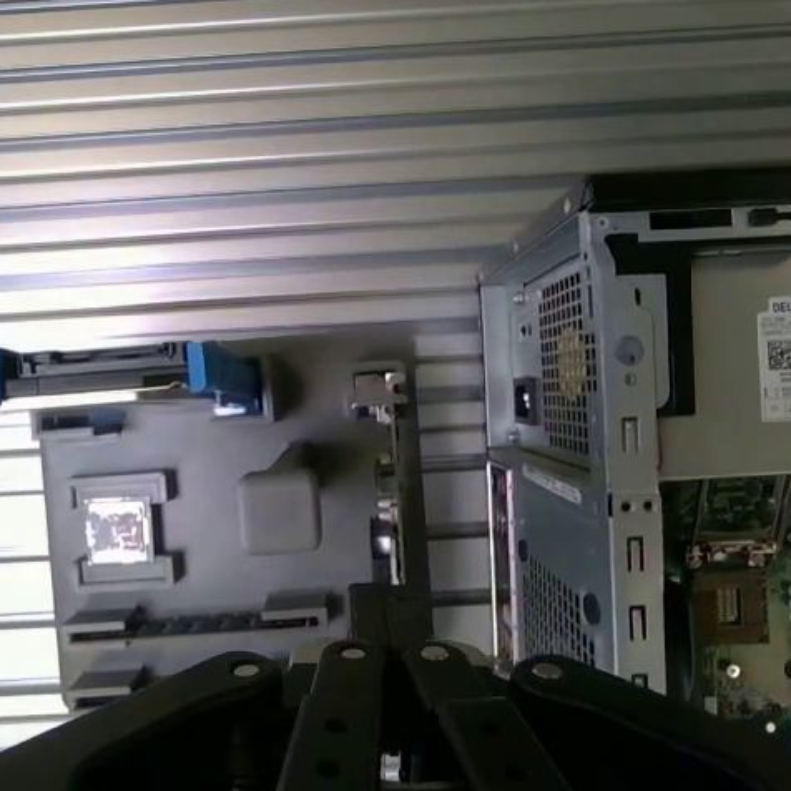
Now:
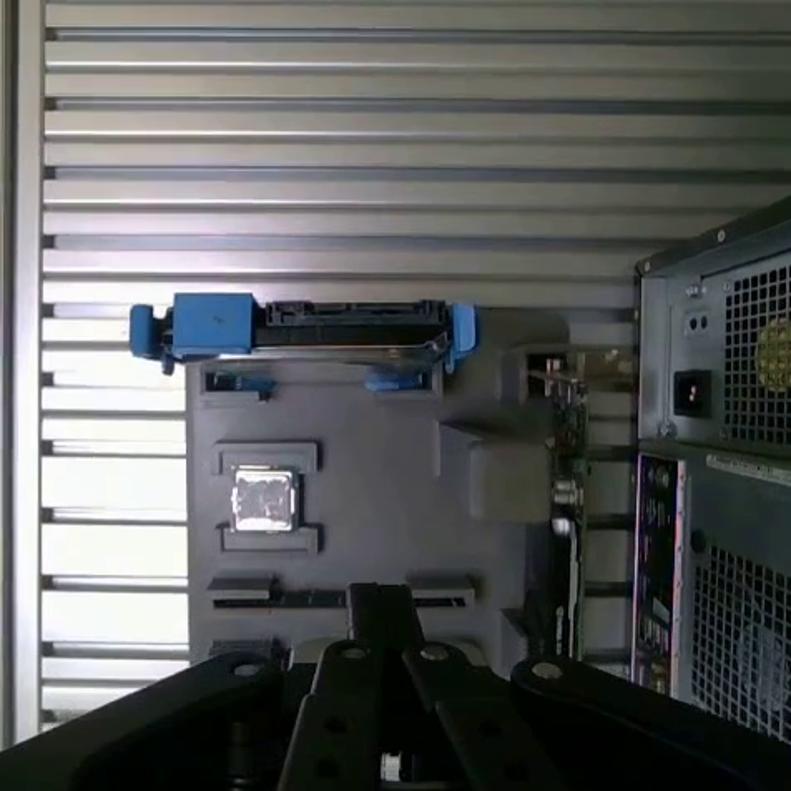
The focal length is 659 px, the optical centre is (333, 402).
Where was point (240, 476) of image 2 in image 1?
[92, 509]
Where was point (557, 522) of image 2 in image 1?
[381, 540]
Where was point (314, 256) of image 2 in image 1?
[164, 286]
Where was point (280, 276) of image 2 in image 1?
[129, 309]
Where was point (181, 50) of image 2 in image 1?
[14, 92]
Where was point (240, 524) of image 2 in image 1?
[96, 557]
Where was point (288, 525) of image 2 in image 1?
[143, 555]
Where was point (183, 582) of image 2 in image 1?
[51, 617]
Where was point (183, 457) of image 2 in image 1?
[42, 493]
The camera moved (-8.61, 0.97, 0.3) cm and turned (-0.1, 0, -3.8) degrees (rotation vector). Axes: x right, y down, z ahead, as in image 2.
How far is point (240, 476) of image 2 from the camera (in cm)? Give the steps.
In image 1: (92, 509)
Lens distortion: small
Without the rotation = (92, 509) rotated by (0.1, 0, 3.8) degrees = (86, 492)
Parallax in x = 86 - 240 = -154 px
Pixels from centre = 86 - 333 = -247 px
Depth = (focal length * move right - pixels from centre * move ahead) / parallax = (659 * (-8.61) - (-247) * 0.3) / (-154) = (-5673.99 - (-74.1)) / (-154) = -5599.89 / (-154) = 36.4 cm
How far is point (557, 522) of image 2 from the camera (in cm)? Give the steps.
In image 1: (381, 540)
Lens distortion: small
Without the rotation = (381, 540) rotated by (0.1, 0, 3.8) degrees = (372, 542)
Parallax in x = 372 - 557 = -185 px
Pixels from centre = 372 - 333 = 39 px
Depth = (focal length * move right - pixels from centre * move ahead) / parallax = (659 * (-8.61) - 39 * 0.3) / (-185) = (-5673.99 - 11.7) / (-185) = -5685.69 / (-185) = 30.7 cm
